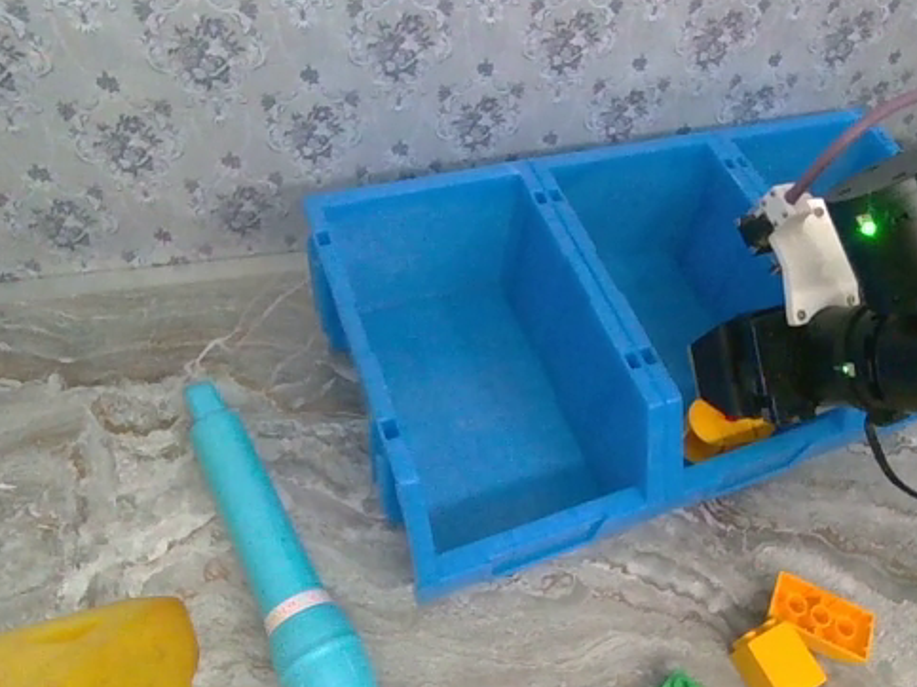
To stack the teal tube on top of the orange lego at (836, 629), which way across the picture must the teal tube be moved, left or right?
Answer: Right
After rotating the image 360 degrees, is the teal tube on the right or left of the orange lego at (836, 629)?
Answer: Left
